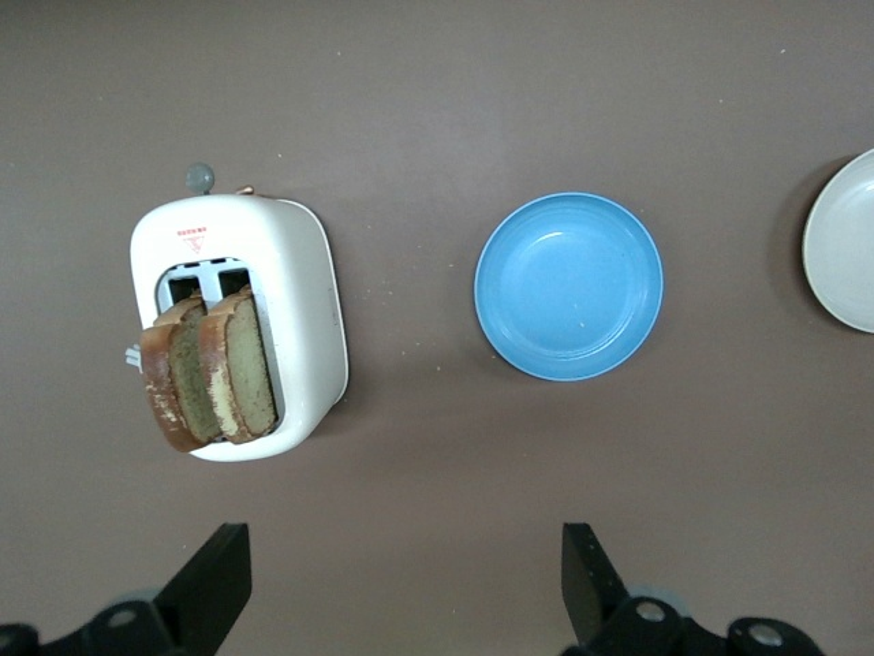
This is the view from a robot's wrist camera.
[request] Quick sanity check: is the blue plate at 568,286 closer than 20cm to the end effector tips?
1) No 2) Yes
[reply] 1) No
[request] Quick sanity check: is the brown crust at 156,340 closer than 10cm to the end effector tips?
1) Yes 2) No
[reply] 2) No
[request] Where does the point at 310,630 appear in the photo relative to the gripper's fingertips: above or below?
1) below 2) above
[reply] 1) below
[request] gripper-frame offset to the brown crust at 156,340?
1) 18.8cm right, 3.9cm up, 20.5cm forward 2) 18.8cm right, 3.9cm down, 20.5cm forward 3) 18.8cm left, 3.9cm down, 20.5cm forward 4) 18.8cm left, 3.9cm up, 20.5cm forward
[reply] 4) 18.8cm left, 3.9cm up, 20.5cm forward
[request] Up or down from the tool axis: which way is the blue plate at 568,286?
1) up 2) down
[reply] 1) up
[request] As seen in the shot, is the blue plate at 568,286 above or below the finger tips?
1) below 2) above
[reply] 2) above
